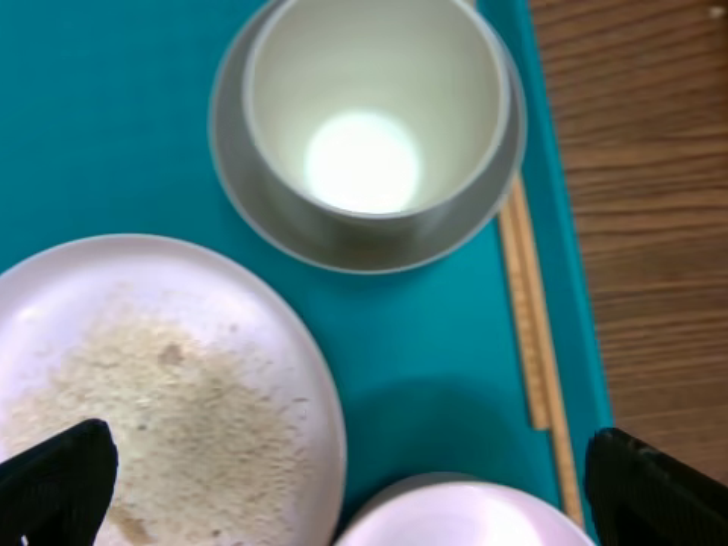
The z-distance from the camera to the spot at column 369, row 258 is 185 mm.
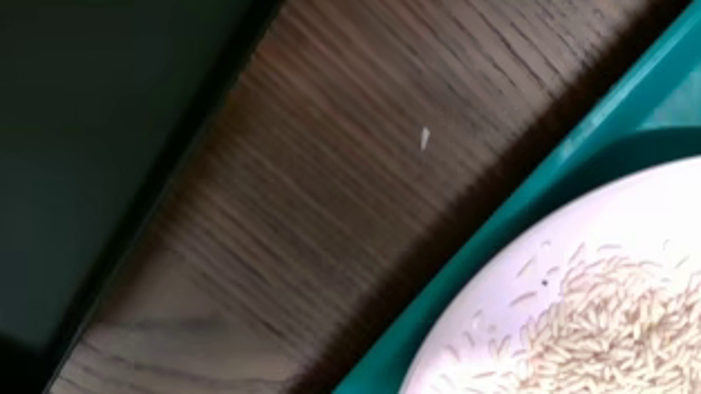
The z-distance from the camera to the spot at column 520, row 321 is 196 mm.
